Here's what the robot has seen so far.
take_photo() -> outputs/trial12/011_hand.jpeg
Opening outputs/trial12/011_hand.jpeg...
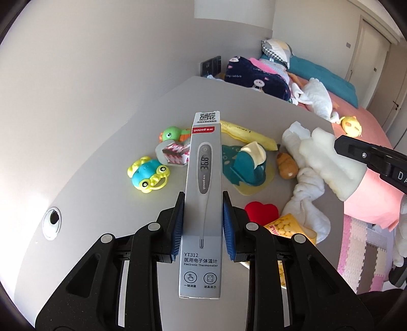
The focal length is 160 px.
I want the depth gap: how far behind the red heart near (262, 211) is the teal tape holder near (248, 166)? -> 1.3 inches.
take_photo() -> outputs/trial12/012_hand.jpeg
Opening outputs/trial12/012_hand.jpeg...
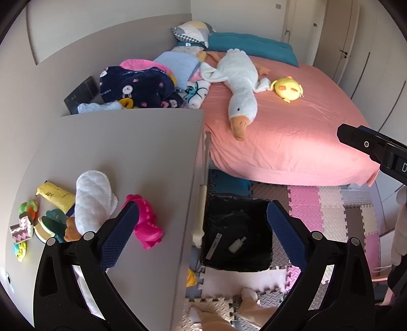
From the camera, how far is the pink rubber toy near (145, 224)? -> 6.2 inches.
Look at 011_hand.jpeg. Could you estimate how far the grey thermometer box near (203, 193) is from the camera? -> 4.3 inches.
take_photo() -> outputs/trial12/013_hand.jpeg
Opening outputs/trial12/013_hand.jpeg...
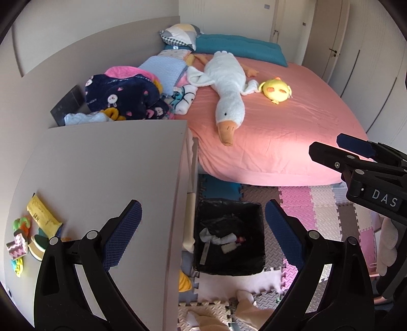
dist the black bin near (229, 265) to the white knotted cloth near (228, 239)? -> 6.1 inches.
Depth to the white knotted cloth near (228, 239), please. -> 31.8 inches.
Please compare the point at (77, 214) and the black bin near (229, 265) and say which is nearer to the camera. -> The point at (77, 214).
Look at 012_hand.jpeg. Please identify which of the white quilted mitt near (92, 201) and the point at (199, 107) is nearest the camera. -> The white quilted mitt near (92, 201).
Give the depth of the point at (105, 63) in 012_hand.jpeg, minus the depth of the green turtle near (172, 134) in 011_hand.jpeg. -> 9.6 inches.
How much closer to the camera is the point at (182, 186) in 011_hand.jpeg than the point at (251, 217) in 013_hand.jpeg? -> 21.9 inches.
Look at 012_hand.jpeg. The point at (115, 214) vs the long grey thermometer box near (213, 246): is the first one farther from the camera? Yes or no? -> No.
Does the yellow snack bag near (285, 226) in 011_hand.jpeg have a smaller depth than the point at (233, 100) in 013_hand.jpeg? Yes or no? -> Yes.
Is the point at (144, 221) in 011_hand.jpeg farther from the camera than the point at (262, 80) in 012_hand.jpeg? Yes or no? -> No.
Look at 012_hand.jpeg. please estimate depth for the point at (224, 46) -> 52.9 inches.
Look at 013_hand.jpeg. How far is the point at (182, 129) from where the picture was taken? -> 11.7 inches.
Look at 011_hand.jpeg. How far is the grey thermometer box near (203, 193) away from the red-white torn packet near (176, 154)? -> 5.7 inches.
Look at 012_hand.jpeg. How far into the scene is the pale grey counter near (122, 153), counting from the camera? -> 10.0 inches.
